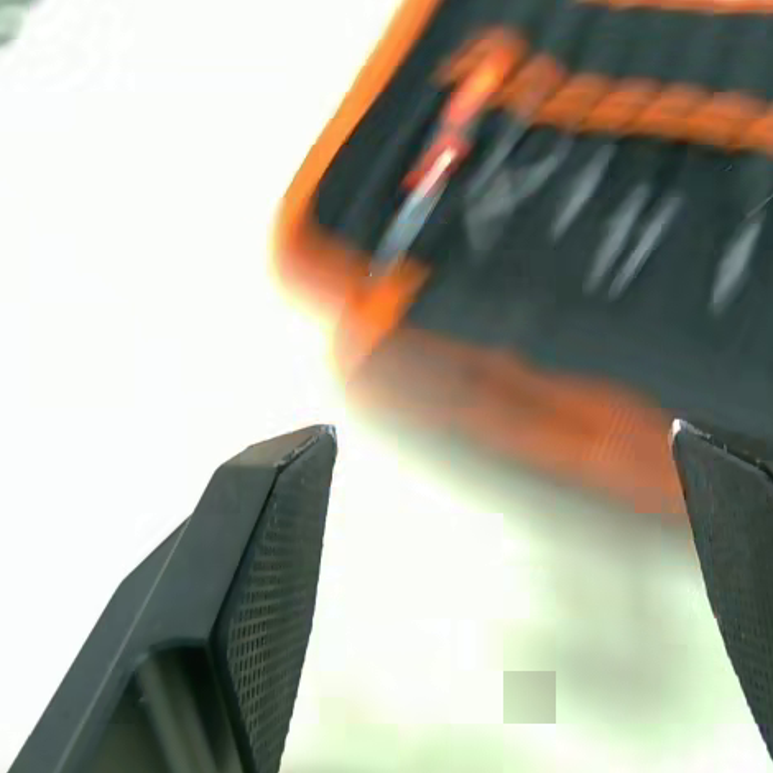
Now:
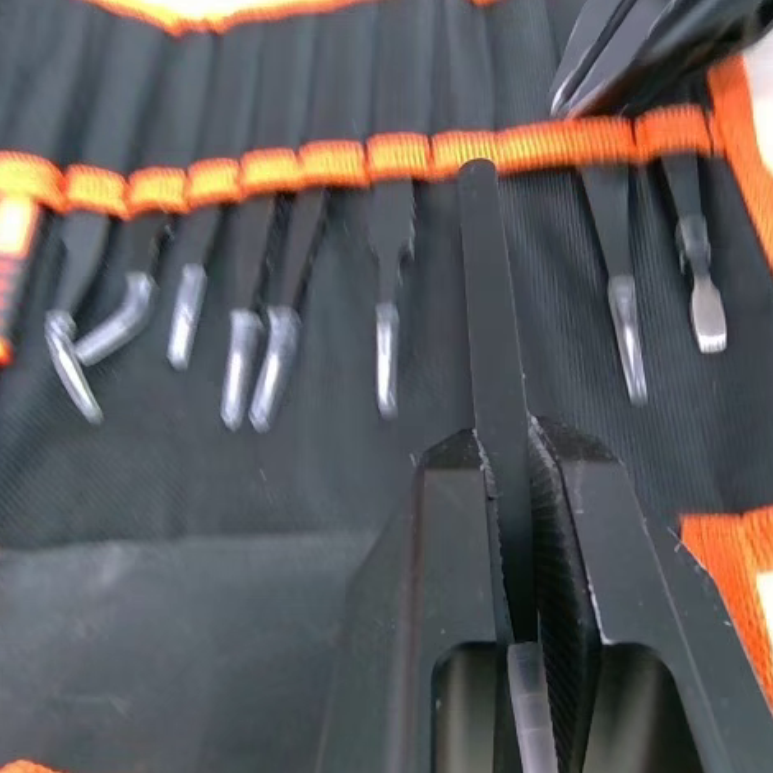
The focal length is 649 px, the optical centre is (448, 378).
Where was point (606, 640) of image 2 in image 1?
on the gripper
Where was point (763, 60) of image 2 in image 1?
out of view
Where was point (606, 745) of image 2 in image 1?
on the gripper
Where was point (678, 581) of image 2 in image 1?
on the gripper
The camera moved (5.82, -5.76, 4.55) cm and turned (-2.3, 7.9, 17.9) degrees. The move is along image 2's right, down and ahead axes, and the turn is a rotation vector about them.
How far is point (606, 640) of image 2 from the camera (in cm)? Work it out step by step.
Same point in image 1: it moves with the camera, so can't triangulate
Depth by eye ≈ 5.7 cm
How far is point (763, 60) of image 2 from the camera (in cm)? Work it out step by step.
Same point in image 1: out of view, so can't triangulate
Depth by eye ≈ 14.6 cm
